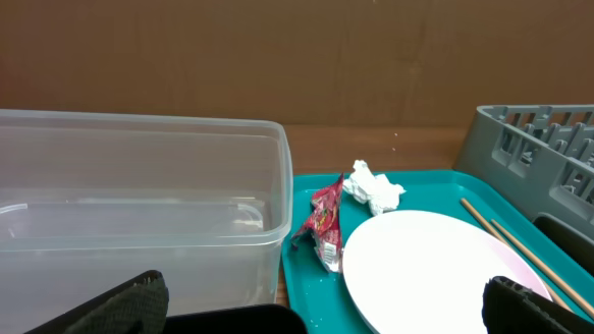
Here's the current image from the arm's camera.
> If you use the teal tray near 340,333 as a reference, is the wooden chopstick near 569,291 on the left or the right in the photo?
Right.
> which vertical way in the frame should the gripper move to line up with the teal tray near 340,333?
Down.
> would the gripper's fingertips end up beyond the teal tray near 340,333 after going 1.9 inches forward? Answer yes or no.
No.
